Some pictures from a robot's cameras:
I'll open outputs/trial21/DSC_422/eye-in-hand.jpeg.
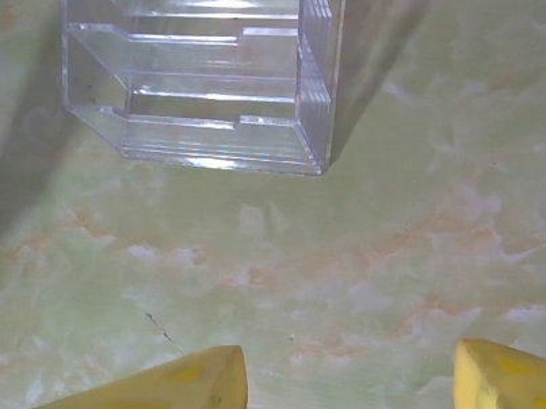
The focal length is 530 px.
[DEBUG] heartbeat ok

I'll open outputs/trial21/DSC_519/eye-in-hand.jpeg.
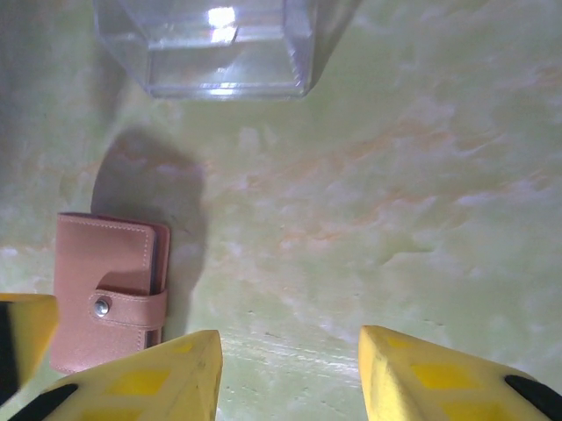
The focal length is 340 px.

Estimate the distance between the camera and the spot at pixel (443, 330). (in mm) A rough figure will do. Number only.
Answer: 176
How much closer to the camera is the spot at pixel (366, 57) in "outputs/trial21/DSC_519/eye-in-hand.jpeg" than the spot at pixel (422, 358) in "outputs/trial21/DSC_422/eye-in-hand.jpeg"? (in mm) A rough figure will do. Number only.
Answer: 43
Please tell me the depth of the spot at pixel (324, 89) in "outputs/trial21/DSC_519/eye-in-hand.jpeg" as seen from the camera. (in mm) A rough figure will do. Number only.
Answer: 189
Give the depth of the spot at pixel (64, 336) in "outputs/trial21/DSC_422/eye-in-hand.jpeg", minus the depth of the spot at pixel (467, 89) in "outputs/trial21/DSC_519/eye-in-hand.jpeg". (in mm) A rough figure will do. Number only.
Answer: 116
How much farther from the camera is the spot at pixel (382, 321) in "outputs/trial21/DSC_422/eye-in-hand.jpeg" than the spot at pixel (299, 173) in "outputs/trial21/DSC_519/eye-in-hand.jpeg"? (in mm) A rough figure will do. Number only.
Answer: 36
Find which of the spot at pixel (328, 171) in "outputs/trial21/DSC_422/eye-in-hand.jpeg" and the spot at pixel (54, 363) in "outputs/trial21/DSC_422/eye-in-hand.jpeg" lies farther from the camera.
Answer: spot at pixel (54, 363) in "outputs/trial21/DSC_422/eye-in-hand.jpeg"
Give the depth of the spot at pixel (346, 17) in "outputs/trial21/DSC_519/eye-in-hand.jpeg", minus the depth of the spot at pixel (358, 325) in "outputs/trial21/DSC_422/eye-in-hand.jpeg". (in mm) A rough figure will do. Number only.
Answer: -50
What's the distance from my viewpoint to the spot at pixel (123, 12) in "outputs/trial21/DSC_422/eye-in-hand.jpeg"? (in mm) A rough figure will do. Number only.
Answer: 256
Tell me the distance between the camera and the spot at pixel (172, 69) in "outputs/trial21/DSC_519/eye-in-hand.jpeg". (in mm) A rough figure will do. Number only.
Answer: 214
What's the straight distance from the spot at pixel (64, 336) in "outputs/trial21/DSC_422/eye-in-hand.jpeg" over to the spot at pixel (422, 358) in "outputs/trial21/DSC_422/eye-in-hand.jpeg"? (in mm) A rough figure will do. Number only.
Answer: 178
